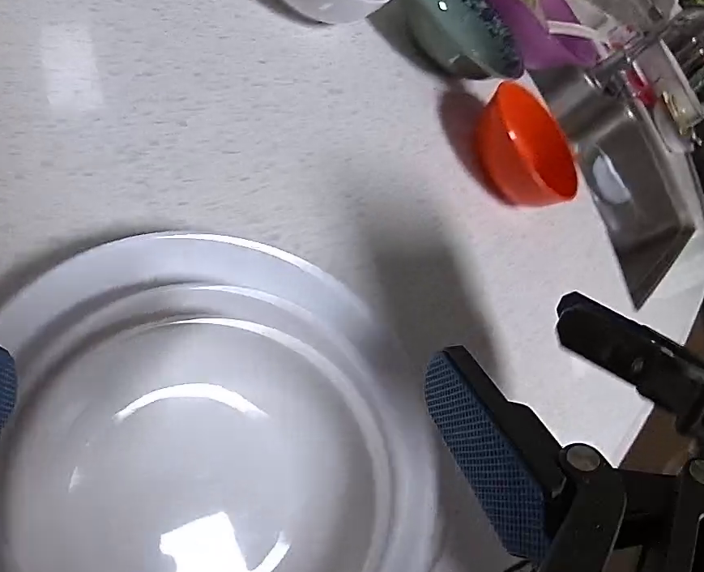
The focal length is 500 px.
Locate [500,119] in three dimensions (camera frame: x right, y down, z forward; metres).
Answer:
(0.120, -0.122, 0.361)

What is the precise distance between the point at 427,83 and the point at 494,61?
10.4 centimetres

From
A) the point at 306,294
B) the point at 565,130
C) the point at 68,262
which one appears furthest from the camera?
the point at 565,130

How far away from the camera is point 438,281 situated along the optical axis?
0.999 feet

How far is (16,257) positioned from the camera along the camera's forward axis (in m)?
0.163

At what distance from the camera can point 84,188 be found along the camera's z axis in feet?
0.619

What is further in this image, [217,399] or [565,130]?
[565,130]

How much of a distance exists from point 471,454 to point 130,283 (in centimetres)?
15.2

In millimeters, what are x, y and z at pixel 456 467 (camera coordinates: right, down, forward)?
(64, 103, 269)

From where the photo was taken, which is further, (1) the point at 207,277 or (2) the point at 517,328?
(2) the point at 517,328

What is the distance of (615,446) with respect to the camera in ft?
1.303

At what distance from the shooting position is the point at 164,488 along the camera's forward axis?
17.5 cm

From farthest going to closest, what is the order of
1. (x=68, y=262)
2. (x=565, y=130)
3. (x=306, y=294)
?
(x=565, y=130) → (x=306, y=294) → (x=68, y=262)

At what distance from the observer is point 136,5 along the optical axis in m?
0.234

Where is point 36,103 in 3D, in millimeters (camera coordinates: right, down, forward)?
(-143, -82, 183)

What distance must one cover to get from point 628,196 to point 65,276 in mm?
1228

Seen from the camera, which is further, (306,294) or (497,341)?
(497,341)

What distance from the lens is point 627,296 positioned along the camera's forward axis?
50.7 cm

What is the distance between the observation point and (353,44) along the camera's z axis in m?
0.340

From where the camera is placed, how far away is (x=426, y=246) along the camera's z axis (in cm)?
30.8

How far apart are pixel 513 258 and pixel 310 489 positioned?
0.233m

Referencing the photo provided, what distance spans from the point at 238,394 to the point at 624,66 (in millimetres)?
1004

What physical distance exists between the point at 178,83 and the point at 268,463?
0.639 ft
